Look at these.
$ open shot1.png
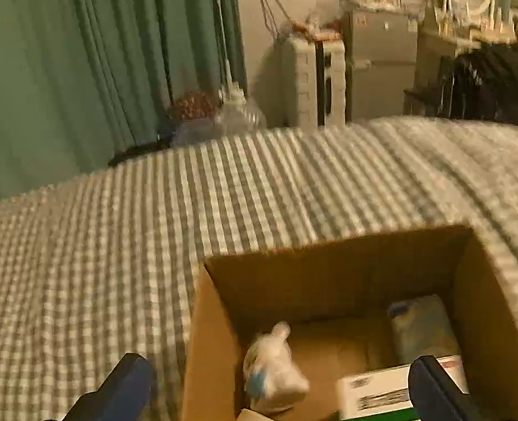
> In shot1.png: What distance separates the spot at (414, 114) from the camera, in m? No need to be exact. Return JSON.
{"value_m": 1.5}
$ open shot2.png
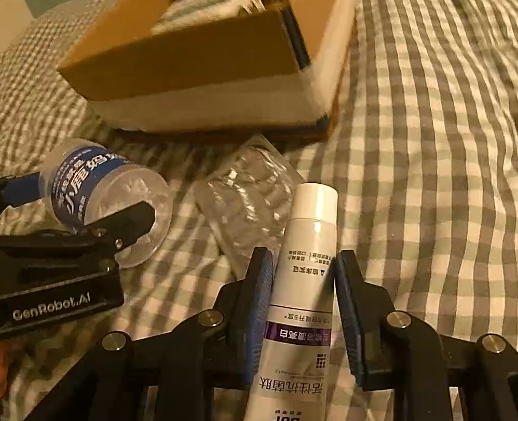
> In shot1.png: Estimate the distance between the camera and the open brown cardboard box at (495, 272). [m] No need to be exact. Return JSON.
{"value_m": 0.2}
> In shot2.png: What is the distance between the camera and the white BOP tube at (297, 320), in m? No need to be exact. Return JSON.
{"value_m": 0.1}
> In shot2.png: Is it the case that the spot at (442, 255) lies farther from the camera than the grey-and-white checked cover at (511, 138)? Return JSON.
{"value": false}
